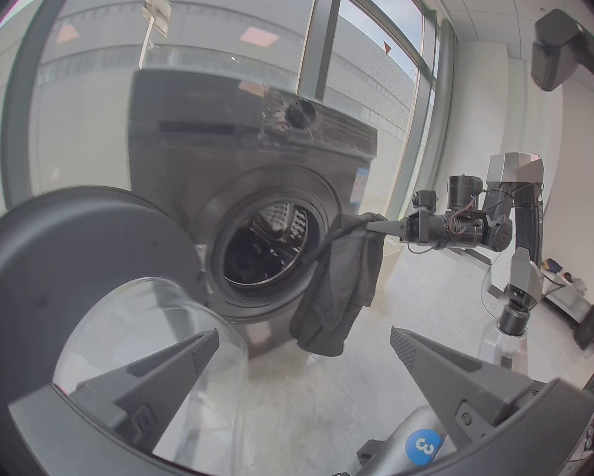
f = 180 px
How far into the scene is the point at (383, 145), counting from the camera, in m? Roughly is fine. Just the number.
1.52
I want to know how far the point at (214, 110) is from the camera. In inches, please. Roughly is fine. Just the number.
9
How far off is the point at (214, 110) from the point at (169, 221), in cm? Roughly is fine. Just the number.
19
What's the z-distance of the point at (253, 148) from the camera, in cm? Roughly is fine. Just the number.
31
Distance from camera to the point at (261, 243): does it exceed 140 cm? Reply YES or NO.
NO
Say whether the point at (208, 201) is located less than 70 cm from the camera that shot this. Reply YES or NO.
YES
